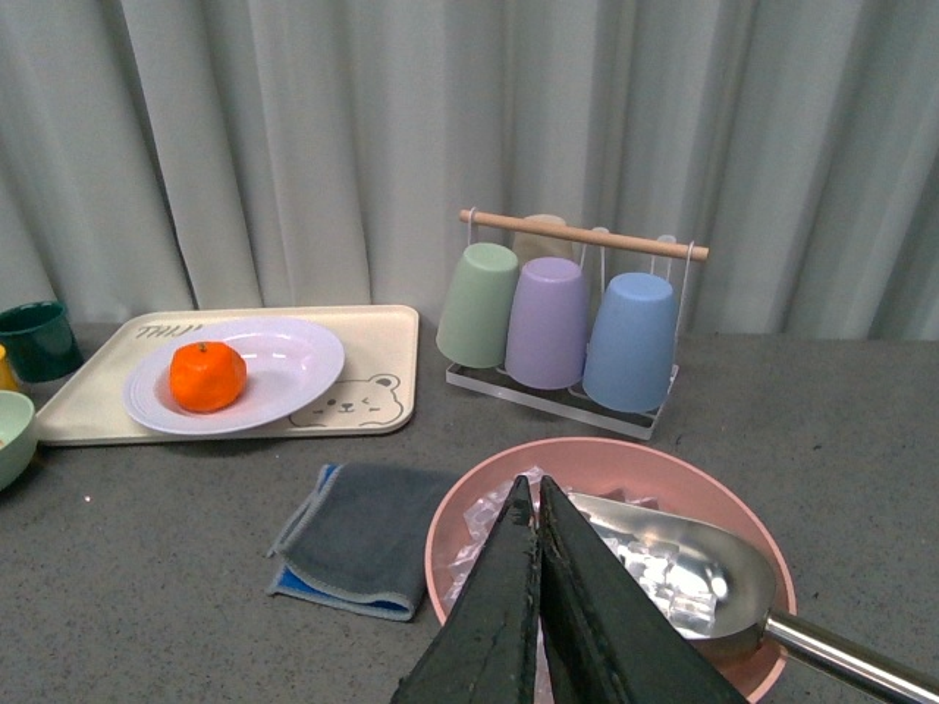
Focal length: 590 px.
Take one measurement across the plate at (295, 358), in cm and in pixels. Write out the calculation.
True size ≈ 22.1 cm
Edge pixels: (124, 400), (343, 351)
Apparent size = √((343 − 124)² + (400 − 351)²) = 224 px
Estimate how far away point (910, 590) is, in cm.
42.1
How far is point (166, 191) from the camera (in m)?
0.68
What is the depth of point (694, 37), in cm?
60.0
